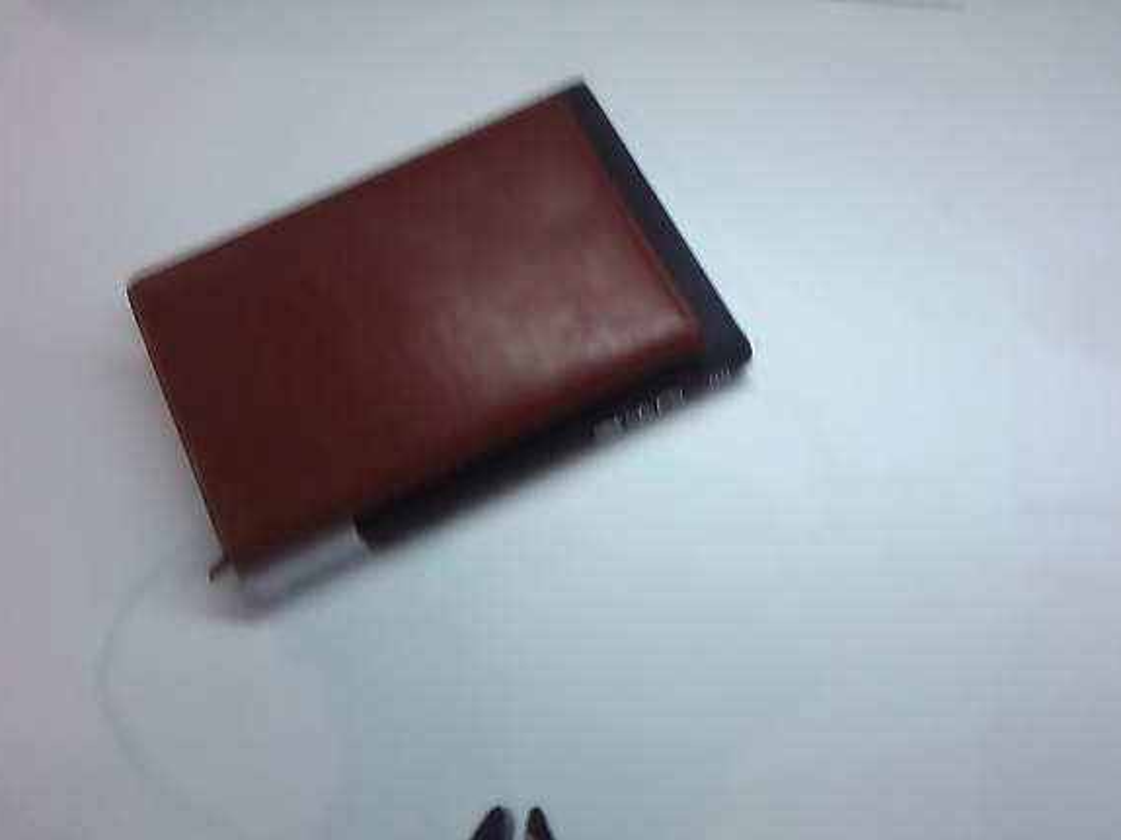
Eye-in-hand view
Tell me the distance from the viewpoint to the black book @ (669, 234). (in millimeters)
421 mm.
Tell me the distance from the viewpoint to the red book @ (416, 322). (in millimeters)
392 mm.
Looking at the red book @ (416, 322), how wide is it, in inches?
6.2 in.
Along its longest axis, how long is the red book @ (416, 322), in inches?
9.5 in.
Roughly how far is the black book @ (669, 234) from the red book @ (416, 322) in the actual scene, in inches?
5.0 in.
